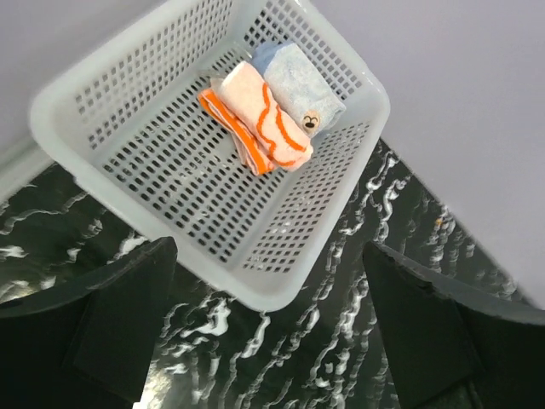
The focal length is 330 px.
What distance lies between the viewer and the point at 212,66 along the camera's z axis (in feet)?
1.467

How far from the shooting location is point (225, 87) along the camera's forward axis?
1.243ft

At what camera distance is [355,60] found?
438 millimetres

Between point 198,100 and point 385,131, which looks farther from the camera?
point 385,131

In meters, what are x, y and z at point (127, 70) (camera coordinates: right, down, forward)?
(-0.136, -0.128, 0.307)

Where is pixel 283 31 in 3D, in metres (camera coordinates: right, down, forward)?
(0.014, -0.236, 0.444)

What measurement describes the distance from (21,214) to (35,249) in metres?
0.035

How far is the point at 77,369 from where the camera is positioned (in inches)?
3.01

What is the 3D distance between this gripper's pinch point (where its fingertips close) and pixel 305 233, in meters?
0.205

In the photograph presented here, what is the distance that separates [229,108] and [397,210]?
332mm

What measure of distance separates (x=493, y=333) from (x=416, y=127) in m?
0.534

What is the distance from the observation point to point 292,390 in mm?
391

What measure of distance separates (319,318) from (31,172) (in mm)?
364

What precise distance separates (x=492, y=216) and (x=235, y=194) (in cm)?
47.4

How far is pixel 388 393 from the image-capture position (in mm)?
457

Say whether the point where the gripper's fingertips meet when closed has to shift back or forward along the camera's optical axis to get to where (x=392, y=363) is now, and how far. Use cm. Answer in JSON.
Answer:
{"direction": "back", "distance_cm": 3.2}

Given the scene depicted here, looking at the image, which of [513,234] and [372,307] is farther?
[513,234]

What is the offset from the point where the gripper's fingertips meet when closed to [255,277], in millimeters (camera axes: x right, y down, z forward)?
(-17, 52, 193)

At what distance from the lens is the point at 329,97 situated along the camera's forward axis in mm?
446

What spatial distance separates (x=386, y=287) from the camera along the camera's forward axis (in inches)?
4.84

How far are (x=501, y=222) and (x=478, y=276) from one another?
11.1 centimetres

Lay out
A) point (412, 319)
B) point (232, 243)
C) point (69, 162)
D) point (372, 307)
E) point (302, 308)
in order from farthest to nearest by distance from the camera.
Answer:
point (372, 307), point (302, 308), point (232, 243), point (69, 162), point (412, 319)

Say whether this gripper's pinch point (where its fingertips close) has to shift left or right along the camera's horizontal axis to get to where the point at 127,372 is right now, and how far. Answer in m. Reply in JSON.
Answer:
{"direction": "left", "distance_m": 0.044}

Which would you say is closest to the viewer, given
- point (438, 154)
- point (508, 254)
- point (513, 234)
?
point (438, 154)

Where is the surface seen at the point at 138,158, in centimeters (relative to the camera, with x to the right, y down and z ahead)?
(-15.0, -5.4, 36.8)

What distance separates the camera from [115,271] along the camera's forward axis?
0.102 meters
